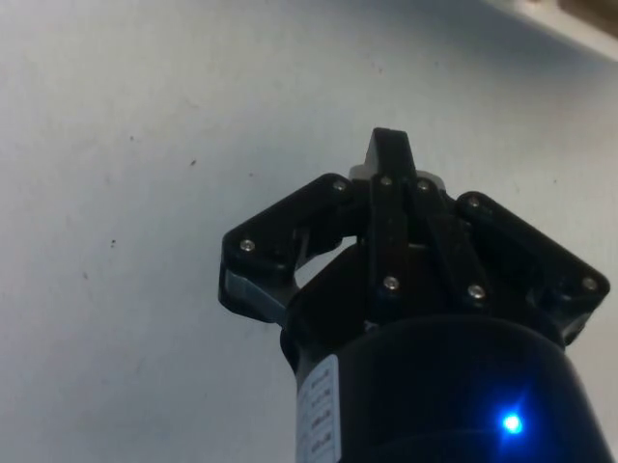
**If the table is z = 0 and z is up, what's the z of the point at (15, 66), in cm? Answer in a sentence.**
Relative to the table, the height of the point at (15, 66) is 0.0 cm.

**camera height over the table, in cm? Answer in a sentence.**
The camera is 36.4 cm above the table.

